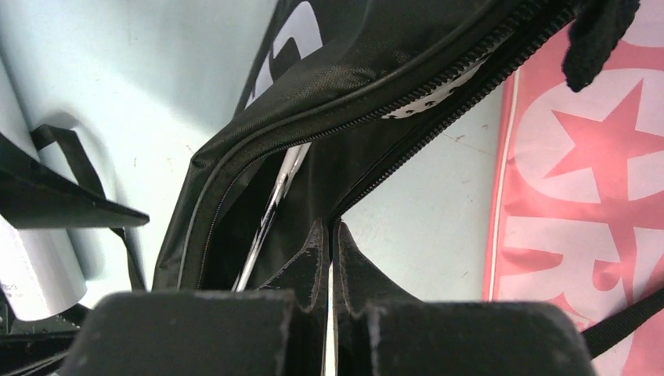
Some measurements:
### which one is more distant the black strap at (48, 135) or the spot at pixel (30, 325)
The spot at pixel (30, 325)

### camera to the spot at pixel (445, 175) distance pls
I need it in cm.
Approximately 27.4 centimetres

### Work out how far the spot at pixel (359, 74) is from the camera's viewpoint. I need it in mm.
Approximately 103 millimetres

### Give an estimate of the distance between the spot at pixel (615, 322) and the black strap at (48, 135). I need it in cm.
Approximately 52.7 centimetres

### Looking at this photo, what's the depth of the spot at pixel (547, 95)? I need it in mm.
Approximately 216 millimetres

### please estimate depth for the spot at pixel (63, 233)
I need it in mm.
Approximately 367 millimetres

